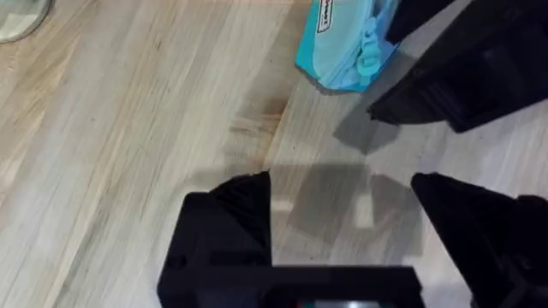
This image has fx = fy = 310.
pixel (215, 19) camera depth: 33cm
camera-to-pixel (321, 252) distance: 30cm
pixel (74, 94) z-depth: 32cm
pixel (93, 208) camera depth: 31cm
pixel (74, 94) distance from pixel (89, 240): 15cm
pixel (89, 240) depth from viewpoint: 31cm
